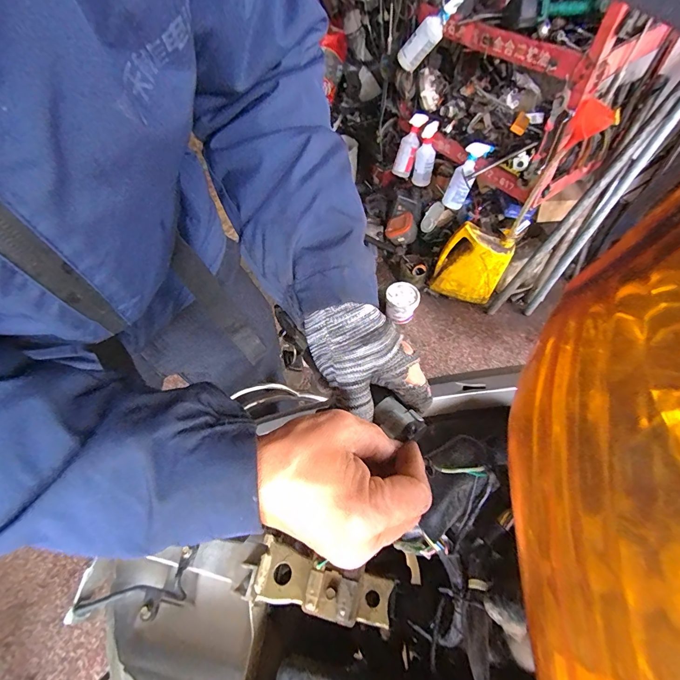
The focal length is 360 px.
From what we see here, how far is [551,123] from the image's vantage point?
944 mm

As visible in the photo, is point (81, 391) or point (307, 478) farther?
point (81, 391)

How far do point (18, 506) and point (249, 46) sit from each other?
0.977 feet

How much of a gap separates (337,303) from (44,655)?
4.023 ft

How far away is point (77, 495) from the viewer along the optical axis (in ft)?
0.604

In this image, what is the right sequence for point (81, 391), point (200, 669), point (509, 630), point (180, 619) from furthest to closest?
point (180, 619) → point (200, 669) → point (509, 630) → point (81, 391)

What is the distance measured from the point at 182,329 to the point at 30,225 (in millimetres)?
397

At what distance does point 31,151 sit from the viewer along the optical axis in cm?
12.0

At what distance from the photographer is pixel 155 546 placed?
19.9 cm

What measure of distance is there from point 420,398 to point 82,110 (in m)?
0.249

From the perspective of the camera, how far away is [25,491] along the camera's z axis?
7.30 inches

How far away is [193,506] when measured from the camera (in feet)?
0.635

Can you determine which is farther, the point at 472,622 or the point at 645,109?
the point at 645,109

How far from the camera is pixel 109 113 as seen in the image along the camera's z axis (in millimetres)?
135

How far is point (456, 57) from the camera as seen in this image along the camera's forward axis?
1.406 m

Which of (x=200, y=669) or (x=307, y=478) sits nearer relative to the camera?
(x=307, y=478)

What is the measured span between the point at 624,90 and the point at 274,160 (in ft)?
3.953

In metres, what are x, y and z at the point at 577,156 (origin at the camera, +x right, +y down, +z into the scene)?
(0.706, -0.545, 1.082)

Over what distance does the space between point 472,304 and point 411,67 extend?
0.813 metres

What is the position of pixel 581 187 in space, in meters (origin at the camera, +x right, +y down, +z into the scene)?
(0.857, -0.540, 1.292)

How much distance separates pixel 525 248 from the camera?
51.47 inches

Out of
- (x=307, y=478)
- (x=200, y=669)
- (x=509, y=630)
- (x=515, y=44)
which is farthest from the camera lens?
(x=515, y=44)

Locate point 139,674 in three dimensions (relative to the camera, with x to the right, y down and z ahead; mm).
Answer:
(-211, 352, 382)
